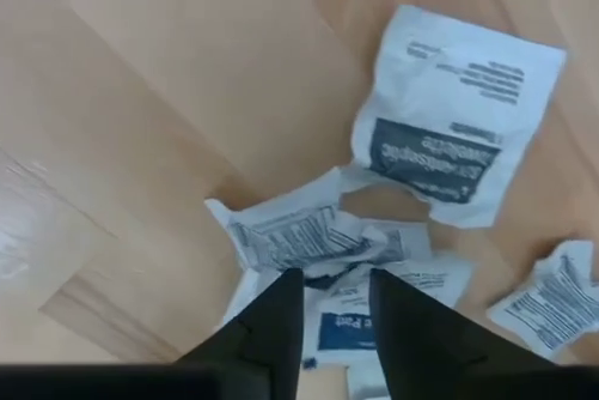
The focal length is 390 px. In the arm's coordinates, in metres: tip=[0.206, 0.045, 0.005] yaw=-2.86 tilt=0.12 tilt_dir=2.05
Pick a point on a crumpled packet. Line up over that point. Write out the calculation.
Crumpled packet: pixel (312, 234)
Where the gripper would land: (336, 277)
Gap right in the picture ≈ -0.007 m
Gap up in the picture ≈ 0.015 m
Picture right, in the arm's axes = (cos(yaw), sin(yaw)) = (cos(-2.86), sin(-2.86)) = (-0.961, -0.278)
Picture up, in the arm's axes = (-sin(yaw), cos(yaw)) = (0.278, -0.961)
Move = gap right × picture right + gap up × picture up = -0.007 × (-0.961, -0.278) + 0.015 × (0.278, -0.961) = (0.011, -0.012) m
Target = tip + move = (0.206, 0.045) + (0.011, -0.012) = (0.217, 0.033) m
Length of the move = √(0.011² + (-0.012)²) = 0.016 m
Already lined up (within 0.02 m)? 0.016 < 0.02, so yes
